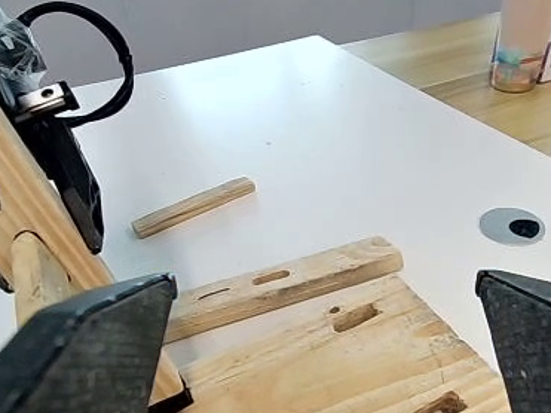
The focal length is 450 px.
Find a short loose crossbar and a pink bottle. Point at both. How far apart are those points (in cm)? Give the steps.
Short loose crossbar: at (192, 208), depth ≈ 47.7 cm
Pink bottle: at (533, 11), depth ≈ 59.8 cm
Difference in the image plane ≈ 50.4 cm
Depth difference = 59.8 − 47.7 = 12.1 cm
Distance = √(difference in the image plane² + depth difference²) = √(50.4² + 12.1²) = 51.8 cm
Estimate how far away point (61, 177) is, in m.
0.224
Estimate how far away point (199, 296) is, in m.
0.371
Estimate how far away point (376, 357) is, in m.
0.283
